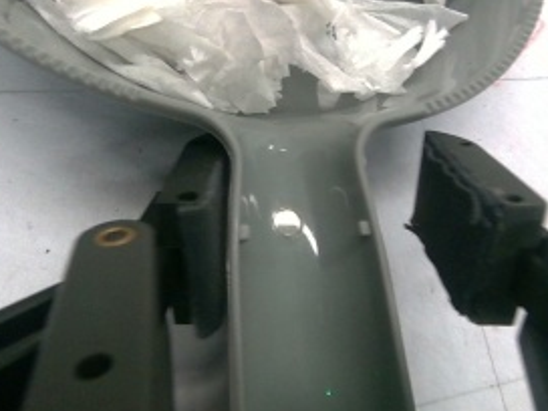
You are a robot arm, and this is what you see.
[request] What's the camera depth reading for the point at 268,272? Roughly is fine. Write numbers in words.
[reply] eight centimetres
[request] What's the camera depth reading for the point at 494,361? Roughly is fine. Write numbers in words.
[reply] eleven centimetres
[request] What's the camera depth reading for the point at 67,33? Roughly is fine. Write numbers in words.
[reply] ten centimetres
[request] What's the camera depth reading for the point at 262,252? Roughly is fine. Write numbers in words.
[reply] eight centimetres
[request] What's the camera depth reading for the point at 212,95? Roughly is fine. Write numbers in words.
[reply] ten centimetres
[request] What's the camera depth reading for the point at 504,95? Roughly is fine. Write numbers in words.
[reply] fourteen centimetres
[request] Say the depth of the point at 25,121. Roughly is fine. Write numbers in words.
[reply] eleven centimetres
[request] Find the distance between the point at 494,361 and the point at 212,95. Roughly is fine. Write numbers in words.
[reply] ten centimetres
